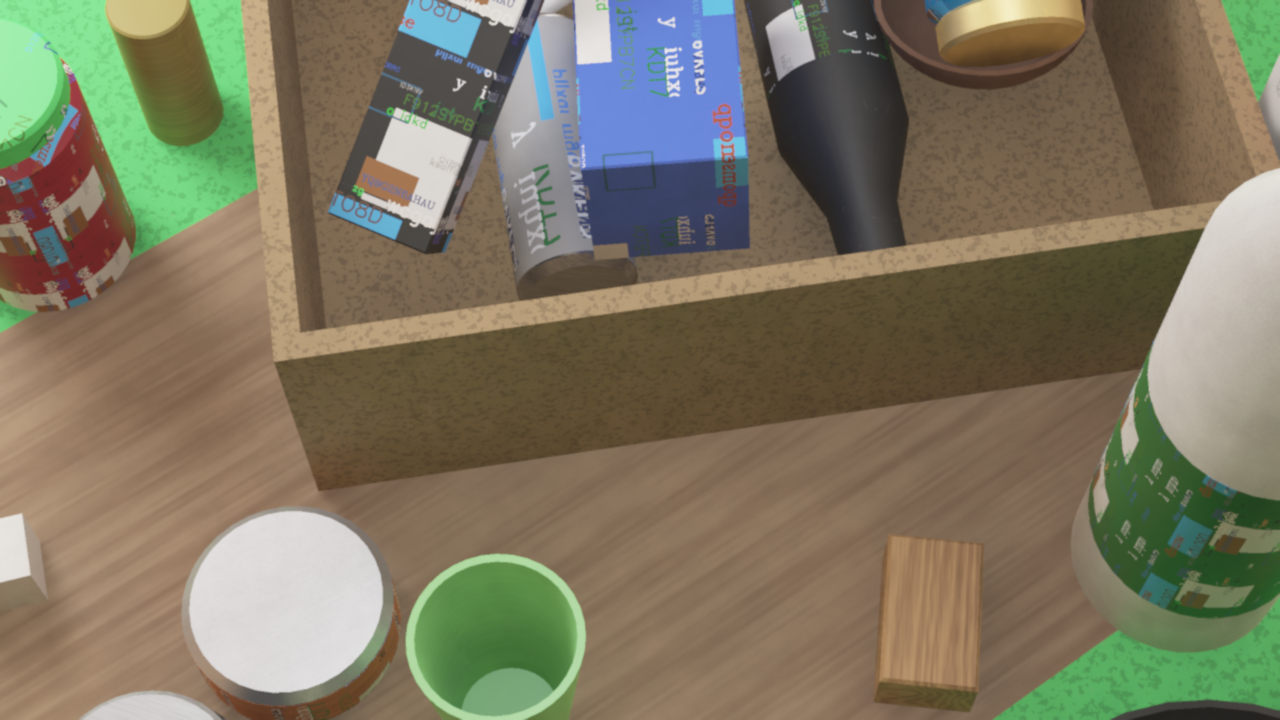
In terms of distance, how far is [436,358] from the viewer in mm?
810

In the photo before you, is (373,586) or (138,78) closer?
(373,586)

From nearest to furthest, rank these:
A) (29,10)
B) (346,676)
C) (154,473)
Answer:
(346,676), (154,473), (29,10)

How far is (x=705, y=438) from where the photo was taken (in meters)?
0.908

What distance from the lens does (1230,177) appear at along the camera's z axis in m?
0.856

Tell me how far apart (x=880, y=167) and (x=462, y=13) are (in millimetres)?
197

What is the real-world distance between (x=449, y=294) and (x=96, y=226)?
15.5 centimetres

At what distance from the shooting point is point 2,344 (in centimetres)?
93.1

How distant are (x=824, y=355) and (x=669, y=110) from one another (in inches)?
4.73

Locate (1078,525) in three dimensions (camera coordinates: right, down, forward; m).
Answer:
(0.181, 0.068, 0.869)

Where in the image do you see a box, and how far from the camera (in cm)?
(661, 126), 82.6 cm

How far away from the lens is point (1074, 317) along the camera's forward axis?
867 millimetres

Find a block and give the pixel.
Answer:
[929, 623]

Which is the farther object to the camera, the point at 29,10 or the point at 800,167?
the point at 29,10

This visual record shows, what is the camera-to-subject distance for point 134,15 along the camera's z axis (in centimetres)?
90.9

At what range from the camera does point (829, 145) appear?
2.999 feet

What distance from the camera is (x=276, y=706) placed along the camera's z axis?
822 millimetres

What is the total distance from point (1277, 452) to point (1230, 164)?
195mm

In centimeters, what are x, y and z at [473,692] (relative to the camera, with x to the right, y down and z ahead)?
(-6.8, 13.5, 85.2)
